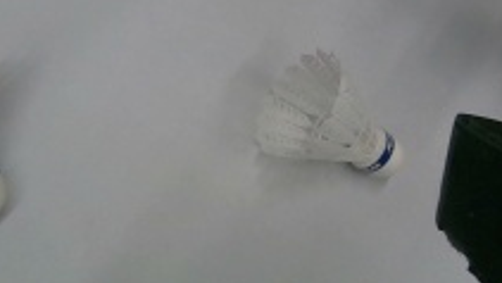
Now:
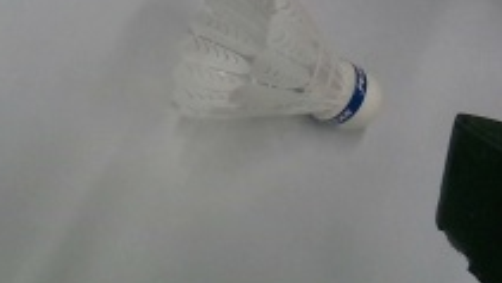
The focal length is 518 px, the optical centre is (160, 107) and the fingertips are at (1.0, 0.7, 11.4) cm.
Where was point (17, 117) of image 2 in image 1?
[145, 141]
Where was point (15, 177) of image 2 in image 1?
[130, 187]
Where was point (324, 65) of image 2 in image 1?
[366, 130]
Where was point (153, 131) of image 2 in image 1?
[237, 161]
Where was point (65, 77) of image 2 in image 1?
[180, 115]
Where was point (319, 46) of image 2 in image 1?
[364, 116]
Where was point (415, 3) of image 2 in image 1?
[438, 90]
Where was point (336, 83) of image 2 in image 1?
[372, 143]
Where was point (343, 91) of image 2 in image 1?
[376, 149]
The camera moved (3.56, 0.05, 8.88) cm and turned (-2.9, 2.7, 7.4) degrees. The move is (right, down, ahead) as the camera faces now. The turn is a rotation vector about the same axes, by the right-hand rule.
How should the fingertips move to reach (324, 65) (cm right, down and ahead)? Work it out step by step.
Match in image 1: (366, 130)
Lens distortion: small
Without the rotation = (366, 130) rotated by (2.9, -2.7, -7.4) degrees = (338, 79)
Disparity in x = 338 - 324 = 14 px
Pixels from centre = 338 - 160 = 178 px
Depth = (focal length * move right - pixels from centre * move ahead) / disparity = (518 * 3.56 - 178 * 8.88) / 14 = (1844.08 - 1580.64) / 14 = 263.44 / 14 = 18.8 cm
Right of the camera = (x - centre x) * depth / focal length = (324 - 160) * 18.8 / 518 = 6.0 cm
Down from the camera = (y - centre y) * depth / focal length = (65 - 107) * 18.8 / 518 = -1.5 cm
Offset = (right, down, depth) - fingertips = (6.0, -1.5, 18.8) - (1.0, 0.7, 11.4) = (5.0, -2.2, 7.4) cm
Is that point where the fingertips would close? no
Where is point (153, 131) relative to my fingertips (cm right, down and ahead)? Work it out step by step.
Match in image 1: (237, 161)
Lens distortion: small
Without the rotation = (237, 161) rotated by (2.9, -2.7, -7.4) degrees = (217, 126)
Disparity in x = 217 - 153 = 64 px
Pixels from centre = 217 - 160 = 57 px
Depth = (focal length * move right - pixels from centre * move ahead) / disparity = (518 * 3.56 - 57 * 8.88) / 64 = (1844.08 - 506.16) / 64 = 1337.92 / 64 = 20.9 cm
Right of the camera = (x - centre x) * depth / focal length = (153 - 160) * 20.9 / 518 = -0.3 cm
Down from the camera = (y - centre y) * depth / focal length = (131 - 107) * 20.9 / 518 = 1.0 cm
Offset = (right, down, depth) - fingertips = (-0.3, 1.0, 20.9) - (1.0, 0.7, 11.4) = (-1.3, 0.3, 9.5) cm
Is that point where the fingertips would close? no
